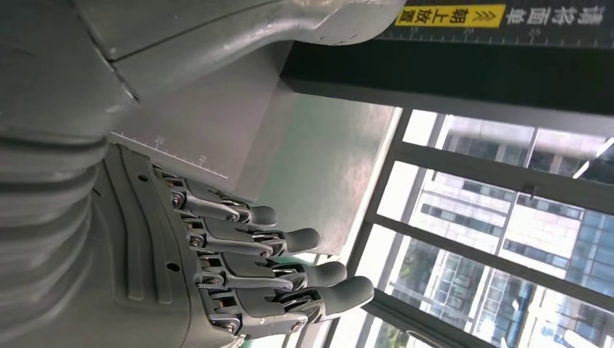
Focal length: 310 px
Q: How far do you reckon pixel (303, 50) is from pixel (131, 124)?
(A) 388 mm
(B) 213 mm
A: (B) 213 mm
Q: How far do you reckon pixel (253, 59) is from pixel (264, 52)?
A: 19 mm
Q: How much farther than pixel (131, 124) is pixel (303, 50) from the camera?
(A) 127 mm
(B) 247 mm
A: (A) 127 mm
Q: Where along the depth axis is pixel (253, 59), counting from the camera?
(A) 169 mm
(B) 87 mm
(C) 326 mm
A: (C) 326 mm
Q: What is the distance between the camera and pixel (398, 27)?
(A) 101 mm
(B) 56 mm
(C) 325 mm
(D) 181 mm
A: (C) 325 mm
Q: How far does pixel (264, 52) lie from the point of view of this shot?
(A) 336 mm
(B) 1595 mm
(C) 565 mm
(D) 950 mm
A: (A) 336 mm
